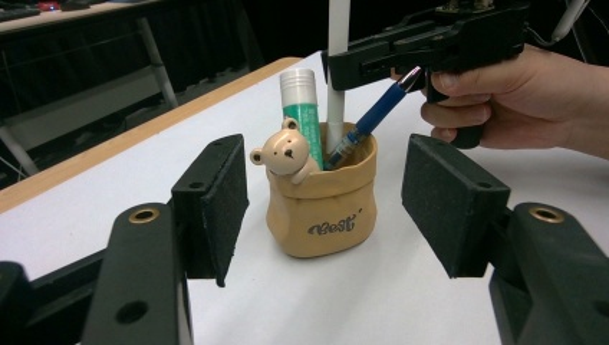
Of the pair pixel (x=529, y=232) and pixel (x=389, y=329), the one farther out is pixel (x=389, y=329).
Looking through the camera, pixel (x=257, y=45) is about one hundred fifty centimetres away.
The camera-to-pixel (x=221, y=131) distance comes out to forty-two centimetres.
